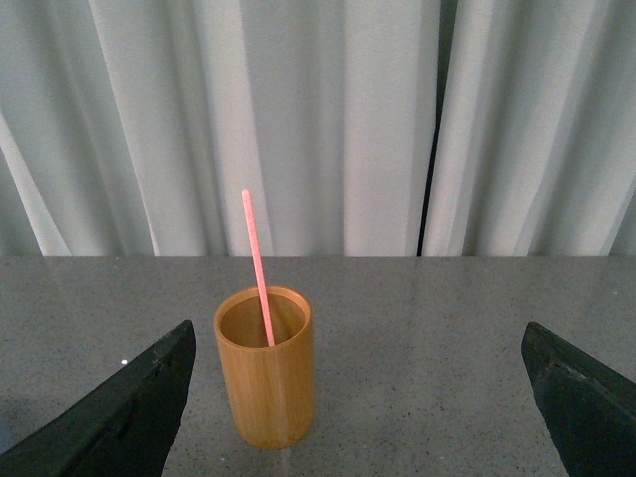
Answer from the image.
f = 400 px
Does the camera see the chopstick located at (x=259, y=268) from a shorter distance than the surface at (x=154, y=66)?
yes

Distance of the holder located at (x=267, y=383) from the lens in centimeters?
31.3 cm

How much distance lies between the chopstick located at (x=259, y=268) and the surface at (x=379, y=370), point to point in centimeters?
19.1 cm

What is the distance between the surface at (x=506, y=173) and the holder located at (x=267, y=383), measured point to point in centimeters?
48.2 cm

